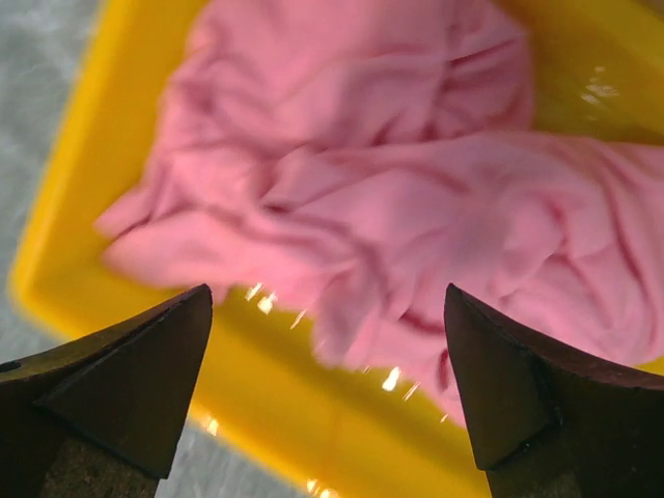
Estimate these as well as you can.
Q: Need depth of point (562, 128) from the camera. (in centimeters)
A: 18.9
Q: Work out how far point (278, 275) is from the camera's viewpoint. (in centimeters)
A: 20.3
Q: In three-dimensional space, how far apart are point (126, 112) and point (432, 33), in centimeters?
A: 13.6
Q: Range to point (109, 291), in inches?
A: 8.7
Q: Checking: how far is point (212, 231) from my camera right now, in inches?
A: 8.5
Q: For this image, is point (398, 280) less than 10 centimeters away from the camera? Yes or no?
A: No.
